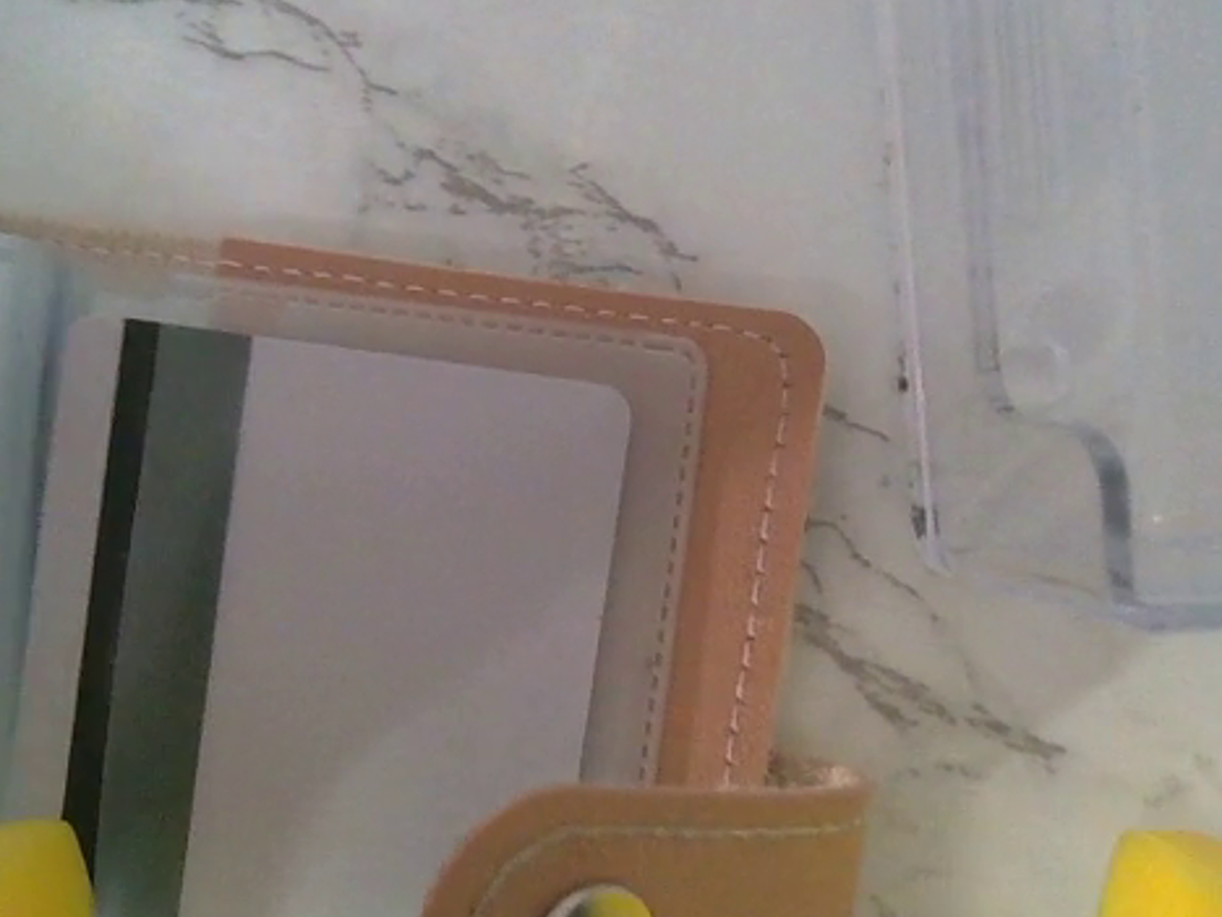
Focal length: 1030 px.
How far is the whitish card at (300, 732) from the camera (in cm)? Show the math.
True size: about 4.8 cm
Endpoints: (41, 701), (578, 767)
Size in pixels = sqrt((578 - 41)^2 + (767 - 701)^2) = 541 px
Depth = focal length * true size / size in pixels = 1030 * 4.8 / 541 = 9.1 cm
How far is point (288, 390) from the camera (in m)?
0.091
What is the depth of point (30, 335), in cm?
9.3
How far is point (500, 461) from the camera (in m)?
0.092
